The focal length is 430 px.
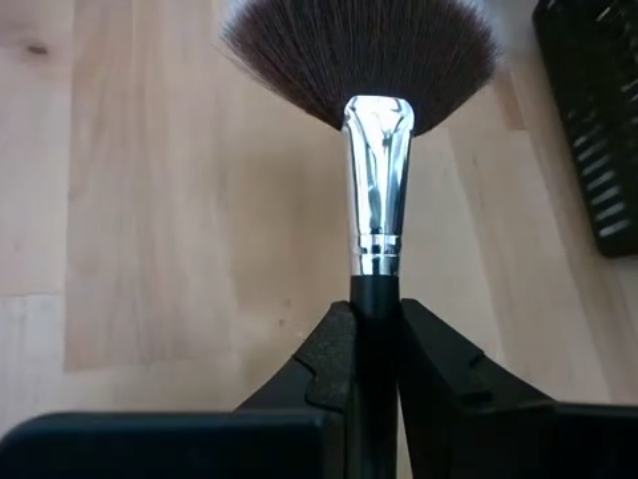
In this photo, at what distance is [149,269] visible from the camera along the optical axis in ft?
0.38

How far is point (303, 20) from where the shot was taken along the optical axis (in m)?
0.10

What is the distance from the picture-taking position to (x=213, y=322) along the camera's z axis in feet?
0.39

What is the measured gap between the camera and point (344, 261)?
137 millimetres

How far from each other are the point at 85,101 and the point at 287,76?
0.06 metres

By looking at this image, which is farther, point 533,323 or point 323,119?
point 533,323

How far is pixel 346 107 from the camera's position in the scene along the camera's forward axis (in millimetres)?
102

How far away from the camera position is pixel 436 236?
0.15 metres

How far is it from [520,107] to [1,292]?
0.20m

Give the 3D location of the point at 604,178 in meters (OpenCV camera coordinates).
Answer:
(0.116, -0.025, 0.172)

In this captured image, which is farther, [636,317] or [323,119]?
[636,317]

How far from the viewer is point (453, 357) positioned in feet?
0.24

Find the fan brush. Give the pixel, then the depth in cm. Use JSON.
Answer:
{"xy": [375, 159], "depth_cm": 10.0}

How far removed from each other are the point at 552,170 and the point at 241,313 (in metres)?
0.15

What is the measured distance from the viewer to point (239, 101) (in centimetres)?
14.3

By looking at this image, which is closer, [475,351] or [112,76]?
[475,351]

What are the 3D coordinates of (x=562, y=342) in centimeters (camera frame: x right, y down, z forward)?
(9.0, 3.8, 15.5)

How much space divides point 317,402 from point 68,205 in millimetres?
92
